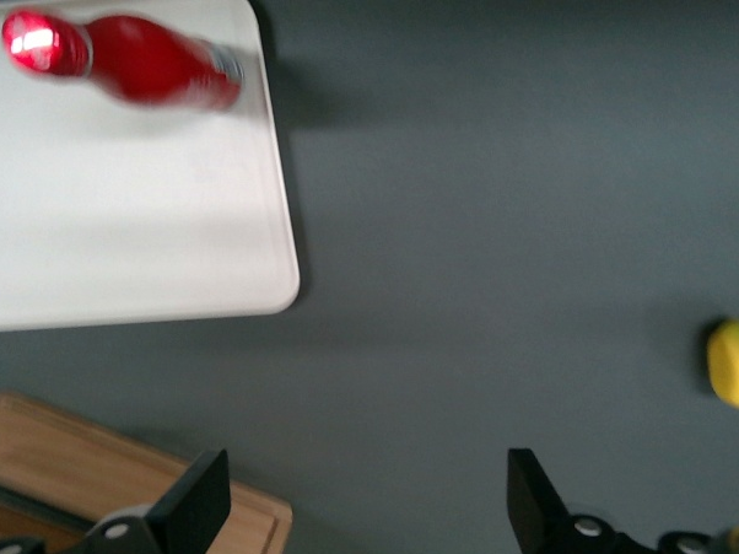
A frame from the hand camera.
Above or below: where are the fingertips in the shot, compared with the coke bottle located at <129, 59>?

Below

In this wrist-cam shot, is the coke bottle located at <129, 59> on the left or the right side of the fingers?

Left

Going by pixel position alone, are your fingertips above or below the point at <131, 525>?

Above

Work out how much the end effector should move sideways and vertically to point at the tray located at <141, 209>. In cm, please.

21.5 centimeters left; 9.5 centimeters up

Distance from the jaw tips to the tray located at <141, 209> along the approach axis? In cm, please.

27.7 centimeters

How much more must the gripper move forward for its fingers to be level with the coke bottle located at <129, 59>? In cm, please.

10.0 centimeters

